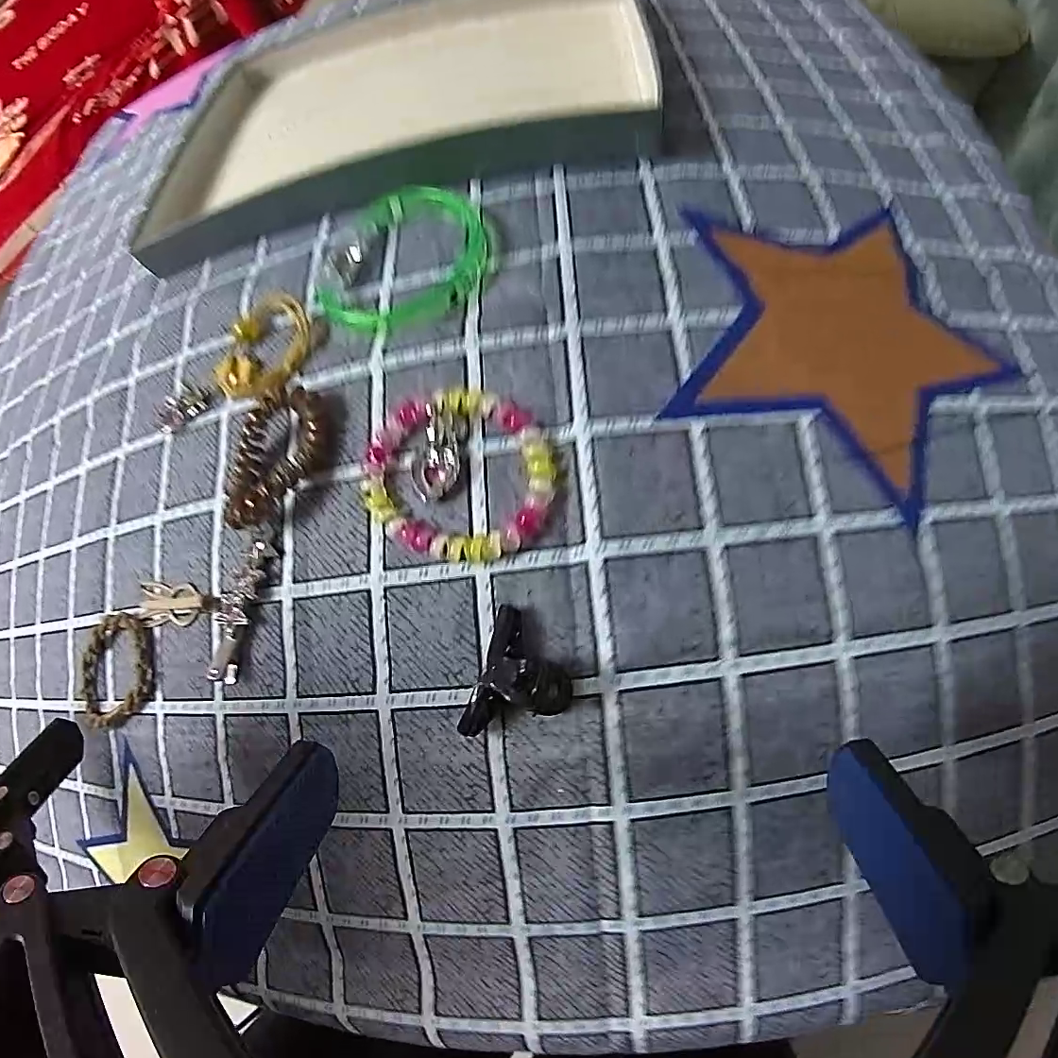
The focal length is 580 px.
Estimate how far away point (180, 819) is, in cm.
19.3
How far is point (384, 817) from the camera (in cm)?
18.5
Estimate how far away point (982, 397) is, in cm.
18.4
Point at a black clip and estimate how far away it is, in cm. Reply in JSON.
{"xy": [517, 674], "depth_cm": 17.3}
